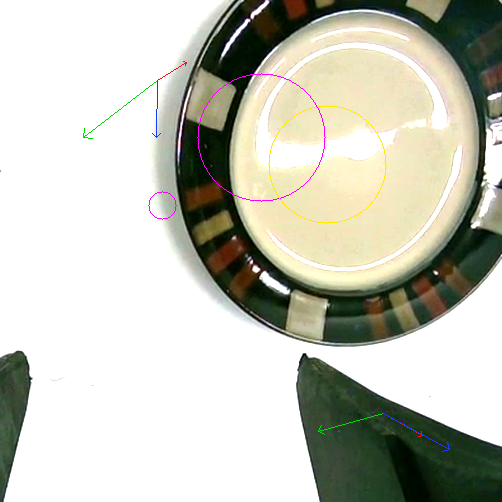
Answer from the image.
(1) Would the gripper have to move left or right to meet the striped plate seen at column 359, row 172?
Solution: right
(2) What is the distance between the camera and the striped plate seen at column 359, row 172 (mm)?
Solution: 306 mm
